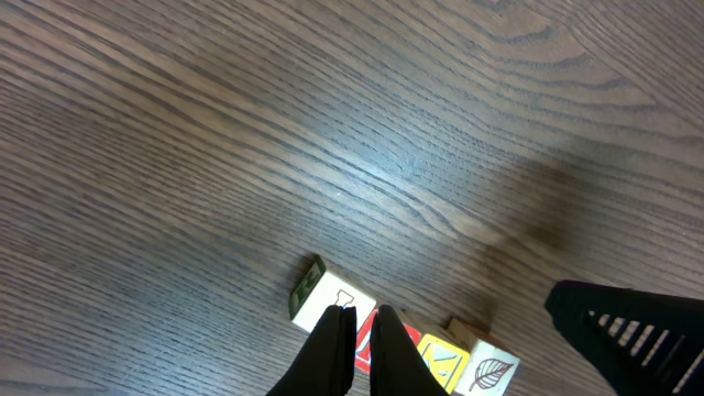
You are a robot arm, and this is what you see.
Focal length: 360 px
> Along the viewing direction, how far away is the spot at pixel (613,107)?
It's about 22.4 centimetres away.
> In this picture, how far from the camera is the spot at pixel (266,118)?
18.1 centimetres from the camera.
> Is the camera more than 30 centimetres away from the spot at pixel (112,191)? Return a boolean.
False
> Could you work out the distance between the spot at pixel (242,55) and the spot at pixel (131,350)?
I get 15.7 centimetres.
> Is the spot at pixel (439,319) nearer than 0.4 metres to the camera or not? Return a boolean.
True
